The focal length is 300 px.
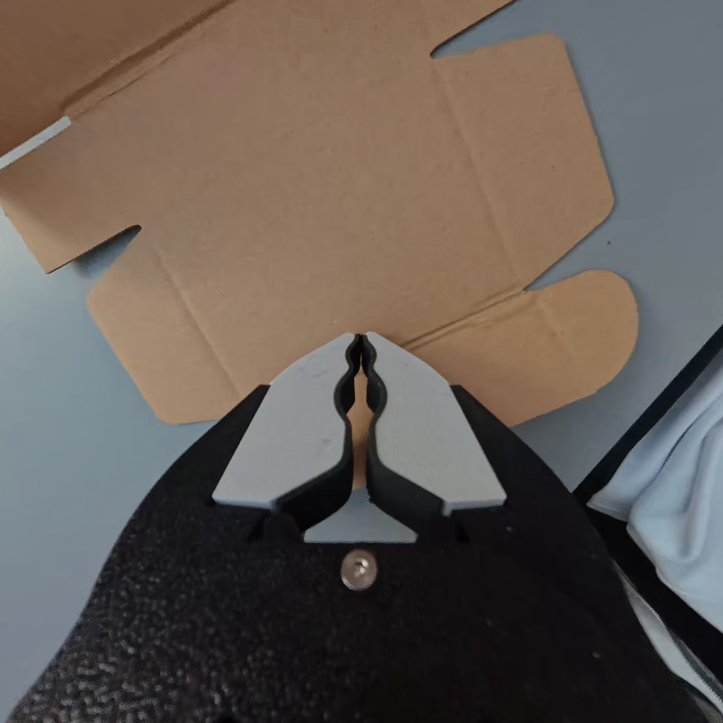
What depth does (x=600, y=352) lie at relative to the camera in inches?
5.44

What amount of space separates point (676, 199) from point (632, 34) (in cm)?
6.5

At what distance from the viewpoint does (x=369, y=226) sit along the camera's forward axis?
0.453 ft

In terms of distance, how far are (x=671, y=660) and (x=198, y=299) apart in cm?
61.2

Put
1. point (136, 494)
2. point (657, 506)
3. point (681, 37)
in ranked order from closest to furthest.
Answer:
point (681, 37)
point (136, 494)
point (657, 506)

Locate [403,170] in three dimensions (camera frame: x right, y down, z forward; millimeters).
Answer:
(19, -83, 133)

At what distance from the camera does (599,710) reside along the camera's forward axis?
3.7cm

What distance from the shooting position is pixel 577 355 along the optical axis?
0.14 m

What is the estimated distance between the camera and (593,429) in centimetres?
14.6

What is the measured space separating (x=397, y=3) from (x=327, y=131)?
0.05m

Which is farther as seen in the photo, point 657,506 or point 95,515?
point 657,506

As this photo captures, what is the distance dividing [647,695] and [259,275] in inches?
6.31

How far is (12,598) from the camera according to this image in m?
0.19

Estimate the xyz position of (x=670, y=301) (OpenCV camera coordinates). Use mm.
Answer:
(136, -27, 133)

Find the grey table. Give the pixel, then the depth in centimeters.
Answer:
(46, 391), 16.4 centimeters

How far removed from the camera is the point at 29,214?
0.15 metres

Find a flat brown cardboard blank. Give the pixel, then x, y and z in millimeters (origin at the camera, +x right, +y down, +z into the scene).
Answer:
(313, 188), at (-22, -78, 137)

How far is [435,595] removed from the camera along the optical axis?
46 mm

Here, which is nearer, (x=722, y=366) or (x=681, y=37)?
(x=681, y=37)
